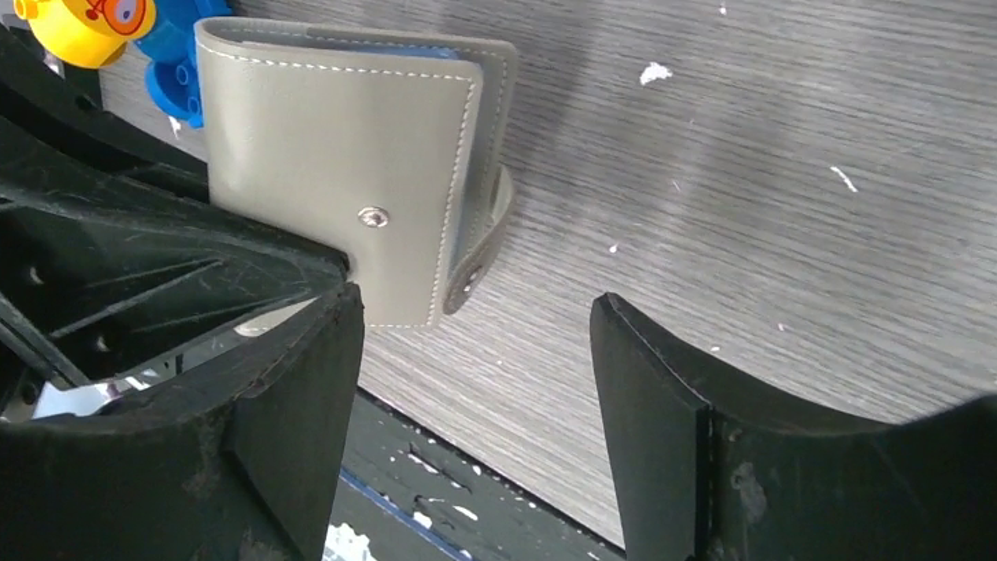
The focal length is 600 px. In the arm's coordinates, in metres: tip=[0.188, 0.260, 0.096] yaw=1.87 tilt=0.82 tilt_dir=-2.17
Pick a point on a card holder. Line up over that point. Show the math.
Card holder: pixel (357, 115)
Going straight down, the gripper lands at: (608, 232)
Gap right in the picture ≈ -0.033 m
Gap up in the picture ≈ 0.046 m
Picture right, in the arm's axes = (cos(yaw), sin(yaw)) = (cos(1.87), sin(1.87)) = (-0.295, 0.956)
Picture up, in the arm's axes = (-sin(yaw), cos(yaw)) = (-0.956, -0.295)
Move = gap right · picture right + gap up · picture up = -0.033 · (-0.295, 0.956) + 0.046 · (-0.956, -0.295) = (-0.034, -0.045) m
New position = tip + move = (0.188, 0.260) + (-0.034, -0.045) = (0.154, 0.215) m
Length of the move = √((-0.034)² + (-0.045)²) = 0.056 m
Already lined up (within 0.02 m)? 0.056 ≥ 0.02, so no
